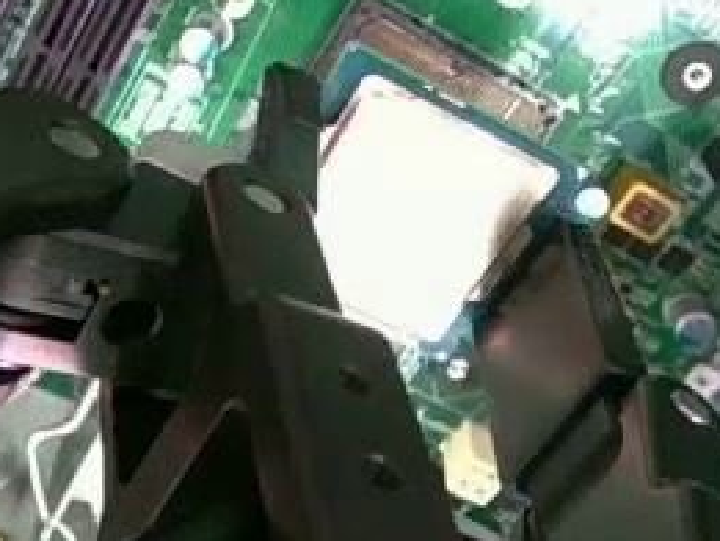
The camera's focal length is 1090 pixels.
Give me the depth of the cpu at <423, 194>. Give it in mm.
148 mm.
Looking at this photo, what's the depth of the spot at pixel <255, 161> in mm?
126 mm.
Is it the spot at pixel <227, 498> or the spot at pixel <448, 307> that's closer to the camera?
The spot at pixel <227, 498>.
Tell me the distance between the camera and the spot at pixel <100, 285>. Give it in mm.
106 mm.
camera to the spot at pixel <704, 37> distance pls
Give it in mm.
189 mm.
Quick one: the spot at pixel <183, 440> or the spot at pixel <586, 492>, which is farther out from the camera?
The spot at pixel <586, 492>.
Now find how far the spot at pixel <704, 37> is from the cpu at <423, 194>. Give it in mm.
71 mm.
